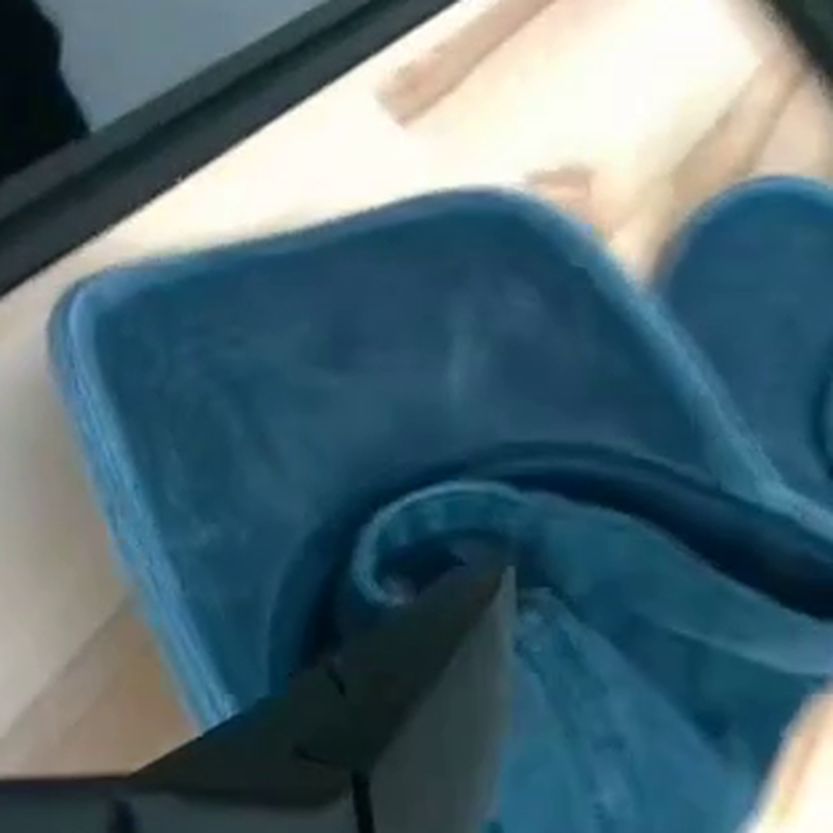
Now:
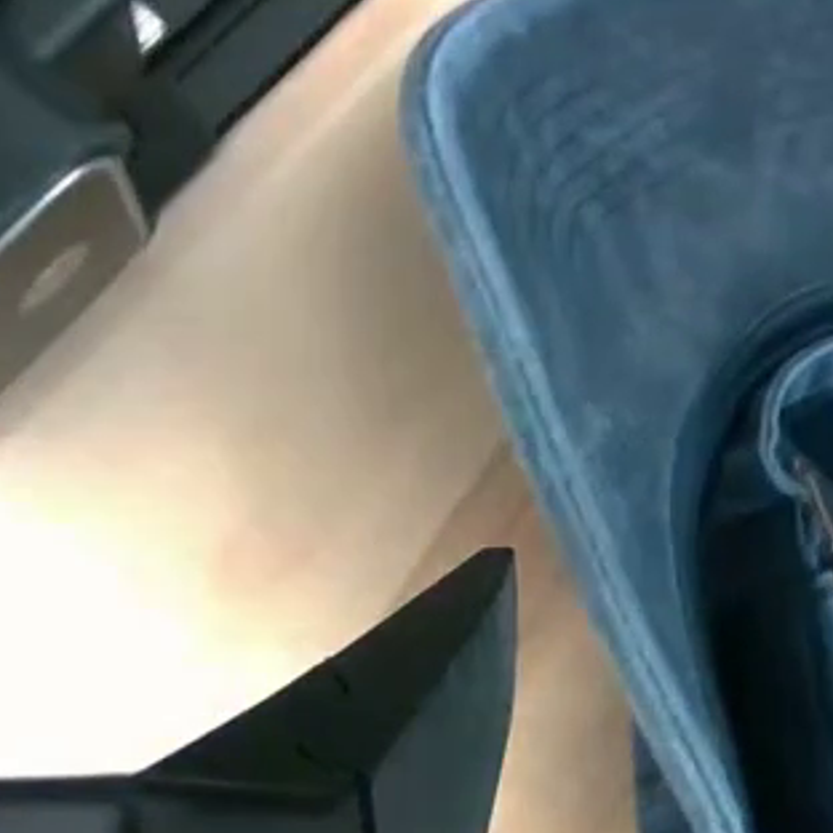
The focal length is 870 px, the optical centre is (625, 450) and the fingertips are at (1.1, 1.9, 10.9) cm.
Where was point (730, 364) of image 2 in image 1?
[342, 514]
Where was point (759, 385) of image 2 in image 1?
[361, 524]
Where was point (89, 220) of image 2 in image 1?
out of view
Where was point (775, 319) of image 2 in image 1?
[380, 481]
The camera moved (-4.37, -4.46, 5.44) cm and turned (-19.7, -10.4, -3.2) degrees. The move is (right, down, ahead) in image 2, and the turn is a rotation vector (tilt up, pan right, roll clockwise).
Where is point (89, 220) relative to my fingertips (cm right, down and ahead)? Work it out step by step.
Match in image 1: out of view, so can't triangulate
Depth by eye ≈ 9.0 cm
Right of the camera = (x − centre x) × depth ÷ focal length = (89 − 625) × 9.0 ÷ 870 = -5.5 cm
Down from the camera = (y − centre y) × depth ÷ focal length = (220 − 450) × 9.0 ÷ 870 = -2.4 cm
Offset = (right, down, depth) − fingertips = (-5.5, -2.4, 9.0) − (1.1, 1.9, 10.9) = (-6.6, -4.3, -1.9) cm
Between the fingers? no
